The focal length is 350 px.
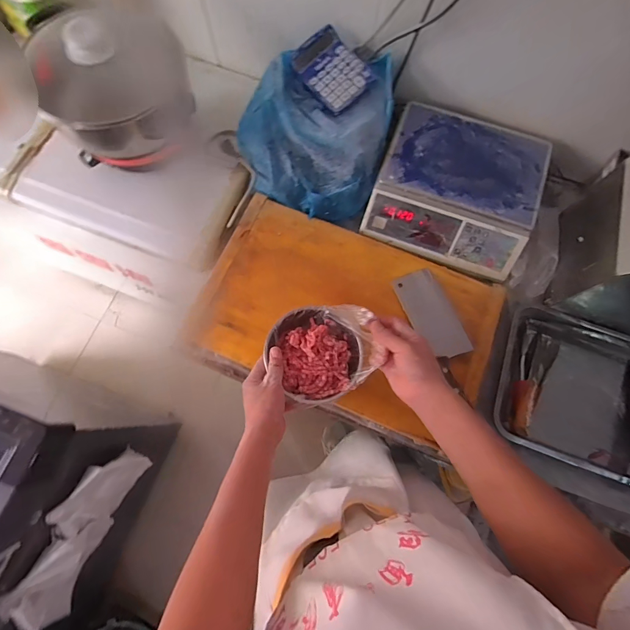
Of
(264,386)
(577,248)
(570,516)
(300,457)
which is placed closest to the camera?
(570,516)

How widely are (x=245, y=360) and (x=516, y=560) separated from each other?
0.510 m

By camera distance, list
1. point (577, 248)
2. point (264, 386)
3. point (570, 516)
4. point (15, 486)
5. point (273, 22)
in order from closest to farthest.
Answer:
1. point (570, 516)
2. point (264, 386)
3. point (15, 486)
4. point (577, 248)
5. point (273, 22)

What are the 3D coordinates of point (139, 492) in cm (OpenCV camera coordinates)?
(-66.4, 67.1, 131.8)

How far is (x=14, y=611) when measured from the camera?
2.333 feet

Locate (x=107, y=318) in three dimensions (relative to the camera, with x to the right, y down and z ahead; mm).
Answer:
(-961, 16, 1609)

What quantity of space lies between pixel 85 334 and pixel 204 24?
133.9cm

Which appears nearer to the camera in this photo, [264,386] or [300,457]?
[264,386]

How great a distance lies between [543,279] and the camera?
29.65 inches

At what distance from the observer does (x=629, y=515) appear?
65.0 cm

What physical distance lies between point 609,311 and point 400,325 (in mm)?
586

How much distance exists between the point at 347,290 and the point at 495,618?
1.873 feet

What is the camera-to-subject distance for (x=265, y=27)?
0.813 meters

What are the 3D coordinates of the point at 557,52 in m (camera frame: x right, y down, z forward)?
(0.464, -0.504, 0.668)

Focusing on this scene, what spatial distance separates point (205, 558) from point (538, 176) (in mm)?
879

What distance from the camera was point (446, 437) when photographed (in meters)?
0.466

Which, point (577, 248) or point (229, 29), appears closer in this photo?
point (577, 248)

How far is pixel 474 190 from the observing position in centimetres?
72.6

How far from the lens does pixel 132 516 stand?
1291 mm

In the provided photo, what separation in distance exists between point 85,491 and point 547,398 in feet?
3.518

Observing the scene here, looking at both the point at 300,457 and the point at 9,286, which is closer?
the point at 300,457

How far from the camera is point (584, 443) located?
28.20 inches

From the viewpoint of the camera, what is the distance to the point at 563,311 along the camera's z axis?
745 mm
